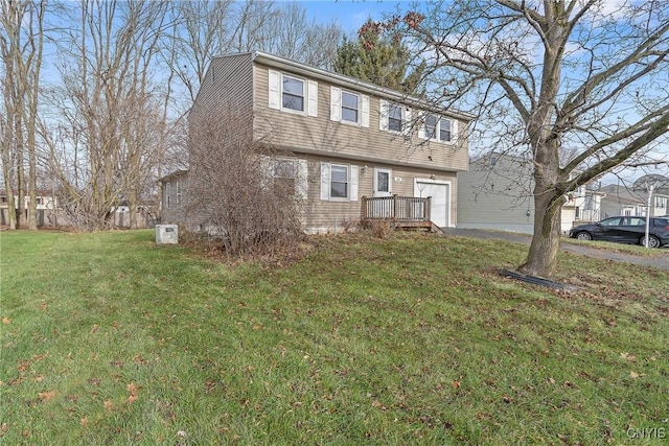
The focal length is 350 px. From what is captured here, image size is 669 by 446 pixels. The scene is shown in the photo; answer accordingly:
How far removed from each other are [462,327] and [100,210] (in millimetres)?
18322

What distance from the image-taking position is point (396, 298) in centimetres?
516

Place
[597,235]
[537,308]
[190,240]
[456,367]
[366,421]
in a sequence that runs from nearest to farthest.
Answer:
1. [366,421]
2. [456,367]
3. [537,308]
4. [190,240]
5. [597,235]

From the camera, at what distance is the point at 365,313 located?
4.56m

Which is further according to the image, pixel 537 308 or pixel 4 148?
pixel 4 148

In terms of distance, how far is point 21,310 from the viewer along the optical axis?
4.55 m

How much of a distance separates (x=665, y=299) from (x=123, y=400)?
7.60 metres

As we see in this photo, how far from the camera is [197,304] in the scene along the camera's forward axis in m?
4.85

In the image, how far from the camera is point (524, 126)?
18.1ft

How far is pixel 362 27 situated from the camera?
639 cm

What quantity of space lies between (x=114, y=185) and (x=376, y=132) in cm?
1388

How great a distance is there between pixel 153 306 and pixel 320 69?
9.37 meters

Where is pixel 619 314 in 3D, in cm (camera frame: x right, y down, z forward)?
(388, 125, 478)

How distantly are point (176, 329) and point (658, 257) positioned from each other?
12676mm

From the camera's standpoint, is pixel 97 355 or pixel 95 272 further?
pixel 95 272

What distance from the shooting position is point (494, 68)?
19.8 ft

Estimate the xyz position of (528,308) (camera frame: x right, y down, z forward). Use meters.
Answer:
(2.69, 1.19, 4.86)

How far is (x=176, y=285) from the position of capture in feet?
18.6

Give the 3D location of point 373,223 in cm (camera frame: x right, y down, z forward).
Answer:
(135, 0, 1204)

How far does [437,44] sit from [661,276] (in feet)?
22.0

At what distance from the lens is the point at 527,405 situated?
2.76 meters

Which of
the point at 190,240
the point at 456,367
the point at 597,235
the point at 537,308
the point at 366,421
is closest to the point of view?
the point at 366,421

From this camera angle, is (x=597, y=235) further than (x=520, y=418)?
Yes
